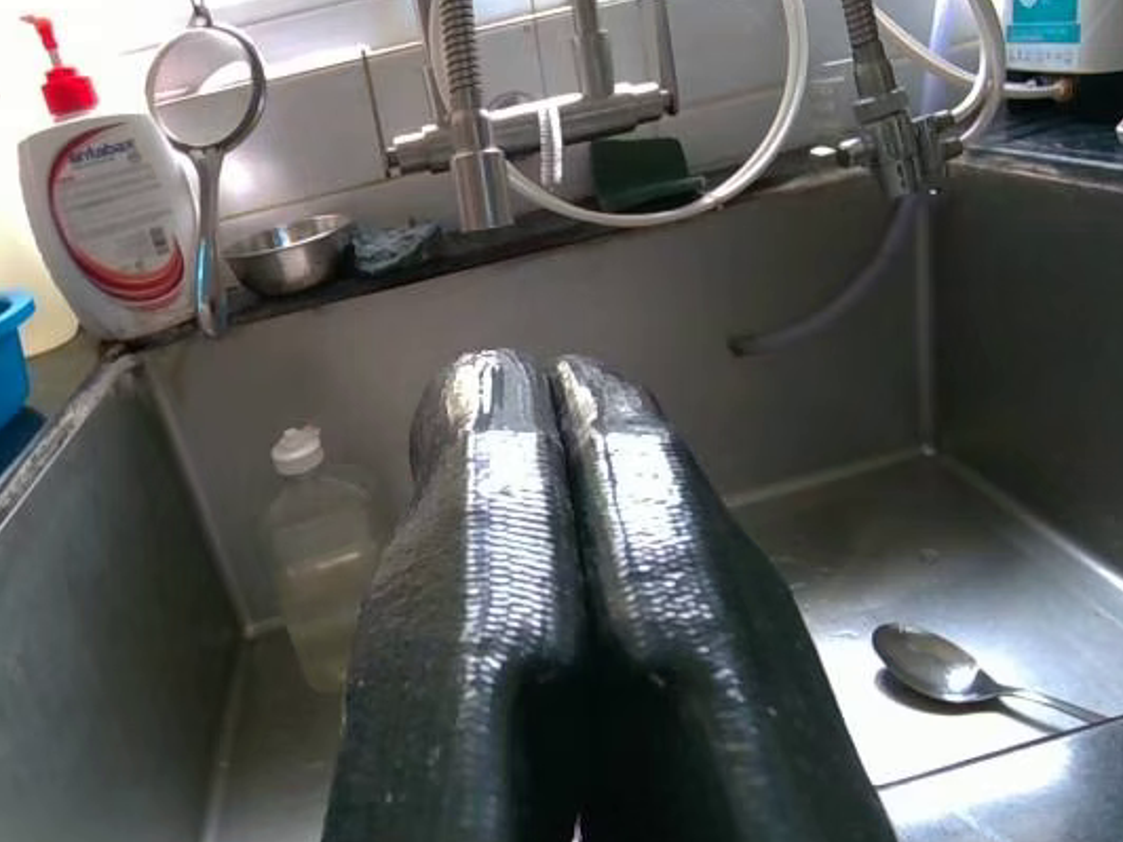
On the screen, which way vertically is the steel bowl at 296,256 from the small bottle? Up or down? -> up
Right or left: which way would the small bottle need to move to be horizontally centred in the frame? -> right
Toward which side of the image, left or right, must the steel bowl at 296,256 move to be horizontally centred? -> right
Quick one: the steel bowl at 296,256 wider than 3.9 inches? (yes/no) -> no
